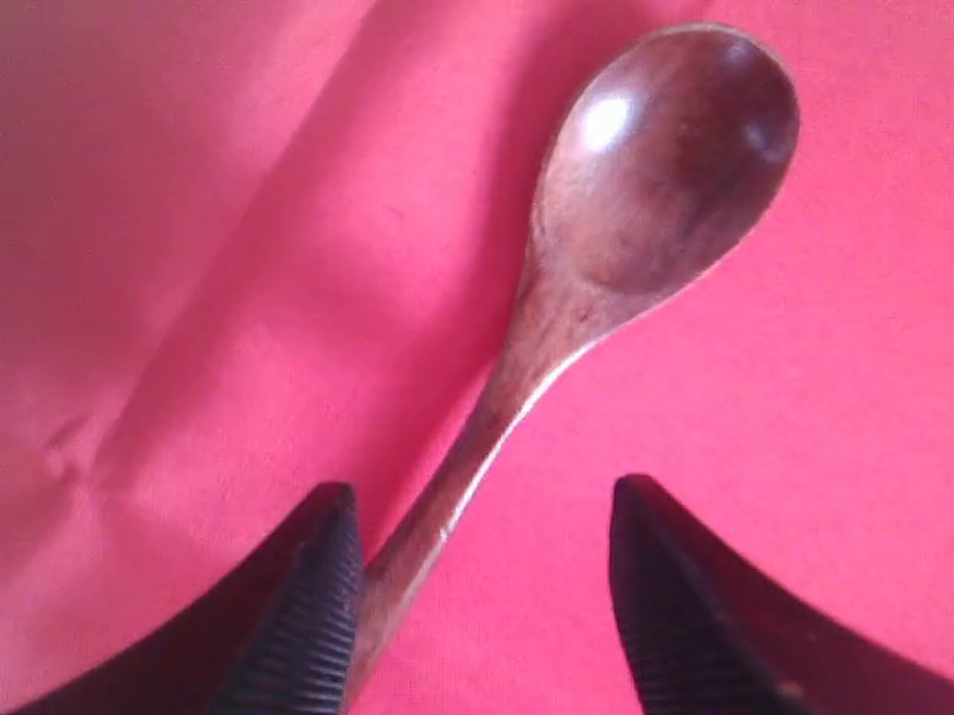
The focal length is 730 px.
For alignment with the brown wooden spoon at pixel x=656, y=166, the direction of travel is right.
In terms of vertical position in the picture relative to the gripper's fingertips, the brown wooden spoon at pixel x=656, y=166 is further up.
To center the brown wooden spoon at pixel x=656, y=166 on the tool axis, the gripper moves 0.03 m right and 0.05 m up.
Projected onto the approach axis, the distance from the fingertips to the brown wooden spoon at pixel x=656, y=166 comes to 0.04 m.
